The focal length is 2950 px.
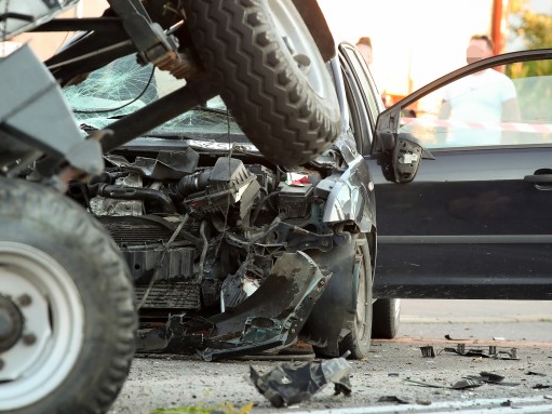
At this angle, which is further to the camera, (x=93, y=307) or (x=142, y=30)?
(x=142, y=30)

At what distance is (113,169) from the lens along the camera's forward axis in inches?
624

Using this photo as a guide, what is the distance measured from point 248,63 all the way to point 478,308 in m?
15.3

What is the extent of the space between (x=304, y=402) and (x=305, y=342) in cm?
385

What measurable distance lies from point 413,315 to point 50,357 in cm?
1633

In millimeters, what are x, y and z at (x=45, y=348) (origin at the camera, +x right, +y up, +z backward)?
(-693, -426, -8896)

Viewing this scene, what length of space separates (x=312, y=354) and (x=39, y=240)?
818cm

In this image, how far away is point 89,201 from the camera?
15.8 meters

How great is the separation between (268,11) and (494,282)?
6.35 metres

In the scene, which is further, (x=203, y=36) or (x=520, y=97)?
(x=520, y=97)

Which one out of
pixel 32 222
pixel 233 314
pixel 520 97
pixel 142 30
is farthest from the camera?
pixel 520 97

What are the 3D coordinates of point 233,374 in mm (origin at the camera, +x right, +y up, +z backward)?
(-204, -811, -14323)

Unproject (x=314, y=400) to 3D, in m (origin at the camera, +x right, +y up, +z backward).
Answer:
(0.16, -0.82, -12.51)

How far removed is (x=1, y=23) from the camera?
9.82 metres

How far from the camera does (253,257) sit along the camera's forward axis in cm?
1554

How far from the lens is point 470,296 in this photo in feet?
58.2

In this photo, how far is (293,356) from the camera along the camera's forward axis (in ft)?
54.5

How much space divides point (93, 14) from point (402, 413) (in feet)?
81.4

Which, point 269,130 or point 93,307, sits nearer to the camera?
point 93,307

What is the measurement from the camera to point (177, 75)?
11.9 metres

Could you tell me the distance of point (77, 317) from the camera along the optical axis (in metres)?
8.86

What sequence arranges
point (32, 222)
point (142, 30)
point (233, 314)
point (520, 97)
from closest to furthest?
point (32, 222) < point (142, 30) < point (233, 314) < point (520, 97)

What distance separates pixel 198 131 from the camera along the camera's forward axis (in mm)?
16417
